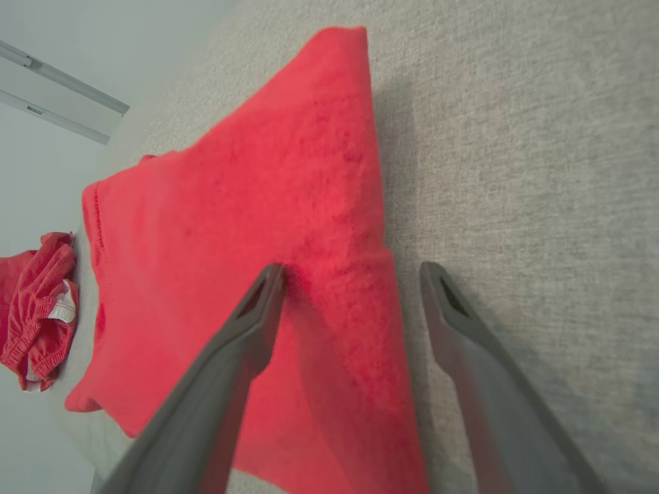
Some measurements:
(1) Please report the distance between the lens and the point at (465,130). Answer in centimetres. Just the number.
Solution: 11.6
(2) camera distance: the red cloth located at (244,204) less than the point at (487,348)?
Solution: no
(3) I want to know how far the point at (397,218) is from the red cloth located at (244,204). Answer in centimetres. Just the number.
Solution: 5.5
